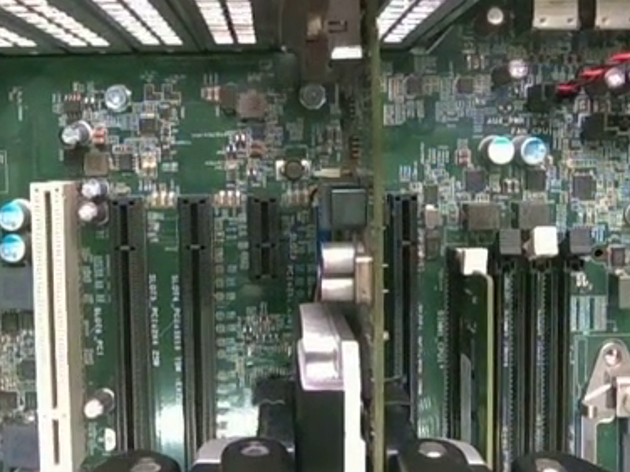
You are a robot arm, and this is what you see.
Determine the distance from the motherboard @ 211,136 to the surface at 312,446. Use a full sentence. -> The Euclidean distance from the motherboard @ 211,136 to the surface at 312,446 measures 10.8 cm.
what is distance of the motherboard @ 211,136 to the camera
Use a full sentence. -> From the lens, the motherboard @ 211,136 is about 19.6 cm away.
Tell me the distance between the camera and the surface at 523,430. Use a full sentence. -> From the lens, the surface at 523,430 is about 21.0 cm away.
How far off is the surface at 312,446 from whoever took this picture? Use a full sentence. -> The depth of the surface at 312,446 is 11.5 cm.
